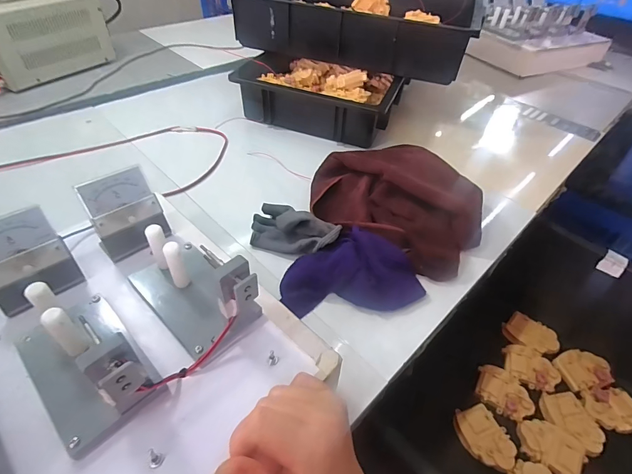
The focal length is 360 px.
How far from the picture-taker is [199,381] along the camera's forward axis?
28.8 centimetres

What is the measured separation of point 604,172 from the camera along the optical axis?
1.183 m

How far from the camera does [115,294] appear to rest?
0.343 meters

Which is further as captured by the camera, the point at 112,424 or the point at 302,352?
the point at 302,352

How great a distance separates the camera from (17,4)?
0.685 metres

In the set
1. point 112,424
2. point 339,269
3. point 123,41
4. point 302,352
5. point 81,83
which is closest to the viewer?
point 112,424

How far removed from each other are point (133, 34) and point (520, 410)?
124.5cm

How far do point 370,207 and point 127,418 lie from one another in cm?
37.5

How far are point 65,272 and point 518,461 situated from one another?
26.85 inches

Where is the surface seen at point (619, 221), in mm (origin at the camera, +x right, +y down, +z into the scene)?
(1002, -53, 1158)

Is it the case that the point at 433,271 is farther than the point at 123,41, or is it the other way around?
the point at 123,41

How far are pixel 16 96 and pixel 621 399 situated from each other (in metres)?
1.297

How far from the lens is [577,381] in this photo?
0.672 metres

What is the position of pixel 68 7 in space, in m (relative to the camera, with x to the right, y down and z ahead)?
(-0.542, -0.504, 0.772)

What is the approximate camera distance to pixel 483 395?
2.119 ft

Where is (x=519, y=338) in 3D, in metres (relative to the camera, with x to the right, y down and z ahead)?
(0.411, 0.203, 0.719)

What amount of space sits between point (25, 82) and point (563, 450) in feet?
3.964

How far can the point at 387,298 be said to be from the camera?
0.429 metres

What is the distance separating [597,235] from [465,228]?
107.6 centimetres

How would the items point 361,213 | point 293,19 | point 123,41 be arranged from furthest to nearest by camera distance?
point 123,41
point 293,19
point 361,213

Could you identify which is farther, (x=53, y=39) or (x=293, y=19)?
(x=53, y=39)

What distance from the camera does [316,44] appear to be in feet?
2.272

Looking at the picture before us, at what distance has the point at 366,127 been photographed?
63.9cm
